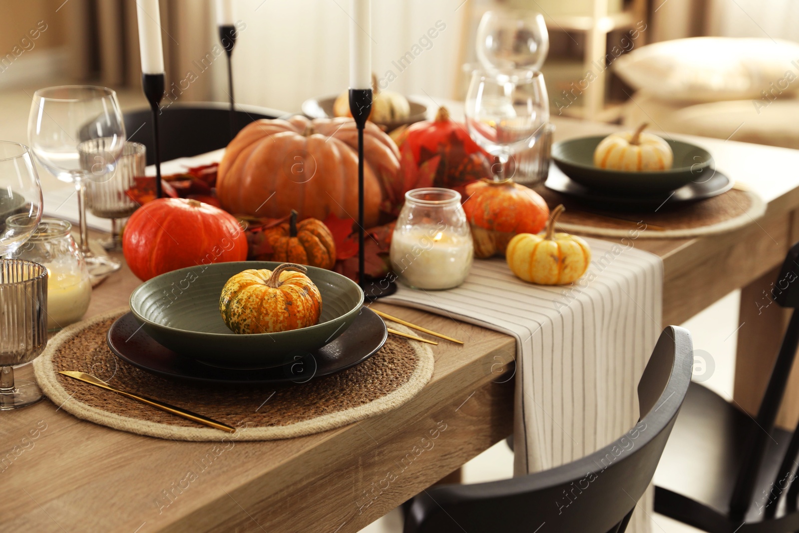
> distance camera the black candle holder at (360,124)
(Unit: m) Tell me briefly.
1.35 metres, roughly.
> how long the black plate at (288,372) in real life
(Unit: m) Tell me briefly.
Best guess, 0.26 metres.
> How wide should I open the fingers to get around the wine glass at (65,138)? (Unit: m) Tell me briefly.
About 0.10 metres, judging by the image.
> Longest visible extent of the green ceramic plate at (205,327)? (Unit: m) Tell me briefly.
I'd put the green ceramic plate at (205,327) at 0.22 metres.
